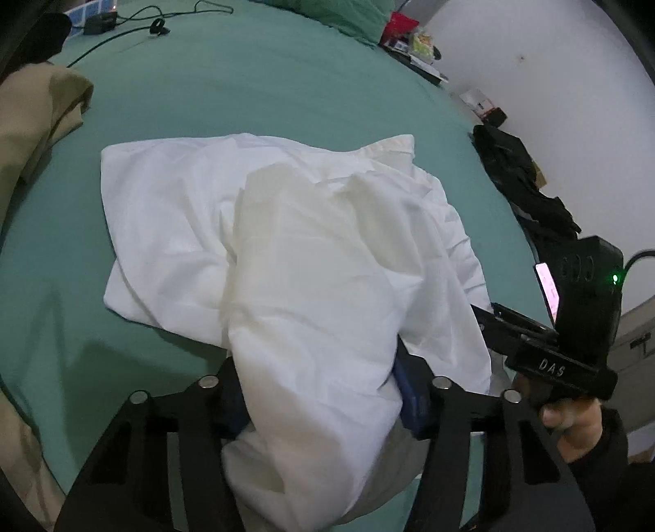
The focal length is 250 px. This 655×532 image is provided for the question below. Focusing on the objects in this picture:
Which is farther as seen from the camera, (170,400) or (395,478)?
(395,478)

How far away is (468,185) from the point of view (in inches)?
14.09

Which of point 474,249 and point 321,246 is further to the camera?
point 474,249

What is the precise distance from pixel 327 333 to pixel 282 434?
0.040m

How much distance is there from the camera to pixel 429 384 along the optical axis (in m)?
0.075

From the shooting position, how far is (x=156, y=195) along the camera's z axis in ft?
0.359

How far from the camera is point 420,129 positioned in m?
0.364

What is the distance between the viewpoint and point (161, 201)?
110 mm

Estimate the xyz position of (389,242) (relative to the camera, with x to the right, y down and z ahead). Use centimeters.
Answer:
(3.2, -1.3, 12.0)

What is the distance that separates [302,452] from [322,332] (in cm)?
4.4

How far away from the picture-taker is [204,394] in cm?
6.6

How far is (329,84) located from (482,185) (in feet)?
1.147

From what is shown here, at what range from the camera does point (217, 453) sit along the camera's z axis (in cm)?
4.5

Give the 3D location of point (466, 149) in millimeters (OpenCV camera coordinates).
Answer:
(349, -289, 499)

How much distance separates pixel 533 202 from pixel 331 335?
691 millimetres

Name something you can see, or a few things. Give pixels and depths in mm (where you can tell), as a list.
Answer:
- green bed sheet (286,82): 230 mm
- tan garment (37,110)
- large white garment (307,253): 105 mm

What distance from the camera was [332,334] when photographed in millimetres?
91
